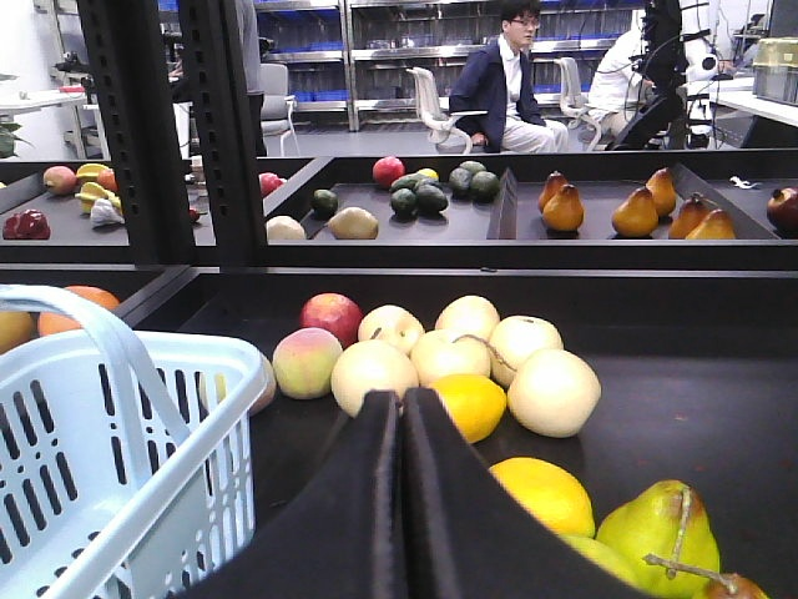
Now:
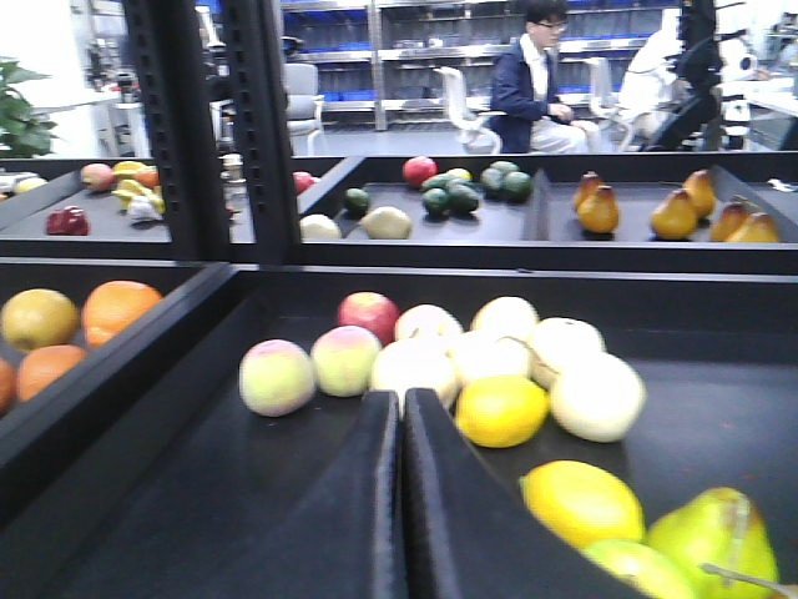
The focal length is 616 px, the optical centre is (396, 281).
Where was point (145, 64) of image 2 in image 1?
[103, 64]
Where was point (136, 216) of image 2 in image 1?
[98, 219]
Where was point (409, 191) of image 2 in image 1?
[378, 191]
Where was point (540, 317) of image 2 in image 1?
[501, 316]
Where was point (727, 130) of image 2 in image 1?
[691, 129]
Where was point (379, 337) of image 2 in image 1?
[341, 338]
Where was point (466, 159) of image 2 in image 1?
[435, 159]
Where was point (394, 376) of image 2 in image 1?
[356, 377]
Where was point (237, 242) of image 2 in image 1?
[201, 245]
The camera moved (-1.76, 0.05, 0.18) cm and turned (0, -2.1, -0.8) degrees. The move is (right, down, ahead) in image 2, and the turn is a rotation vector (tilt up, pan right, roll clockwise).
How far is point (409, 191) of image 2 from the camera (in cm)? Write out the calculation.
Same point in image 1: (378, 191)
Lens distortion: small
Corrected for the turn = (378, 191) rotated by (0, 2.1, 0.8) degrees = (402, 191)
Disparity in x = 402 - 409 = -7 px, too small to triangulate
Estimated depth ≈ 151.8 cm
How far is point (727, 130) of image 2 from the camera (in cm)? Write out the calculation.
Same point in image 1: (691, 129)
Lens distortion: small
Corrected for the turn = (691, 129) rotated by (0, 2.1, 0.8) degrees = (721, 131)
Disparity in x = 721 - 727 = -6 px, too small to triangulate
Estimated depth ≈ 212.4 cm
